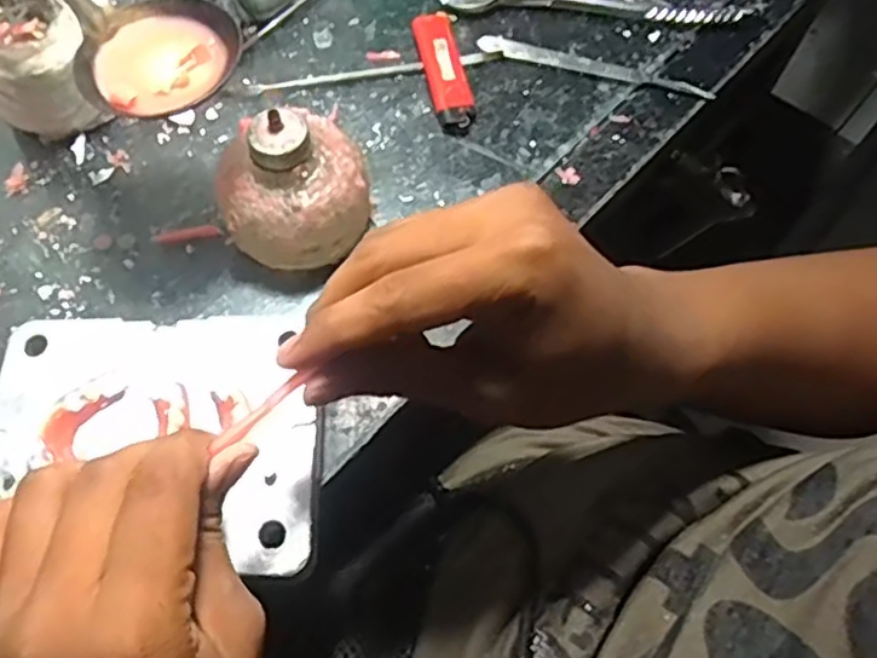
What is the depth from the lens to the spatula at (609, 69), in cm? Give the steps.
Edge pixels: (477, 41), (714, 98)
Real size parallel to the image plane ≈ 14.6 cm
Size in pixels = √((714 - 477)² + (98 - 41)²) = 244 px
Focal length ≈ 770 px
Depth = focal length × real size / size in pixels = 770 × 14.6 / 244 = 46.1 cm
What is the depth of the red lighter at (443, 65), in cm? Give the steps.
Edge pixels: (426, 14), (462, 132)
Real size parallel to the image plane ≈ 7.3 cm
Size in pixels = √((462 - 426)² + (132 - 14)²) = 123 px
Depth = focal length × real size / size in pixels = 770 × 7.3 / 123 = 45.7 cm
